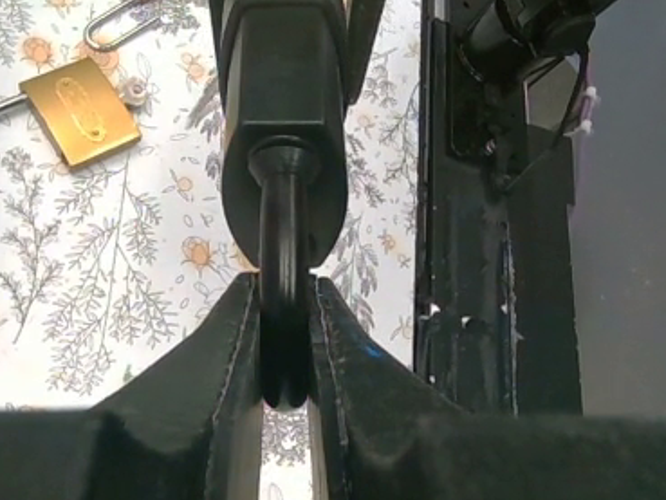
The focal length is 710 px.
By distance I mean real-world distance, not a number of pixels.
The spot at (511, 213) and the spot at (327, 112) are 0.45 m apart.
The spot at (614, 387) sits 0.53 m from the camera.
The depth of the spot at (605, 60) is 0.65 m.
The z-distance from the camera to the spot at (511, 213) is 0.55 m.
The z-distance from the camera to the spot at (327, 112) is 0.13 m.
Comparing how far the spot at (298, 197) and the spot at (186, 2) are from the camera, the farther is the spot at (186, 2).
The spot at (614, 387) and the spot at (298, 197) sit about 0.47 m from each other.
